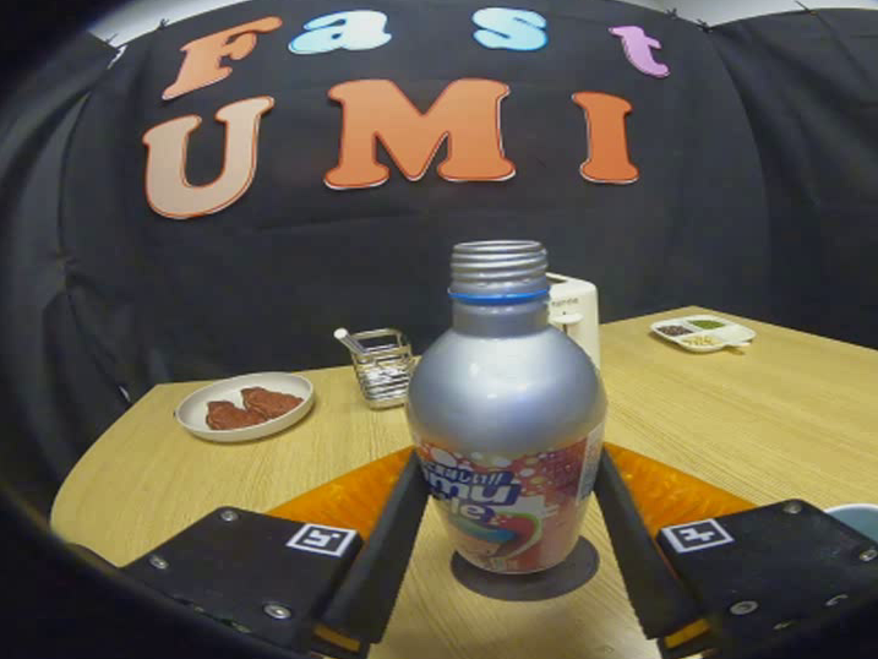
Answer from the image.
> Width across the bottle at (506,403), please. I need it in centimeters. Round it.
Around 6 cm
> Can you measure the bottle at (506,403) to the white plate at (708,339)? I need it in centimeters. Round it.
Around 56 cm
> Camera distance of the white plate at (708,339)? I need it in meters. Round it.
Around 0.55 m
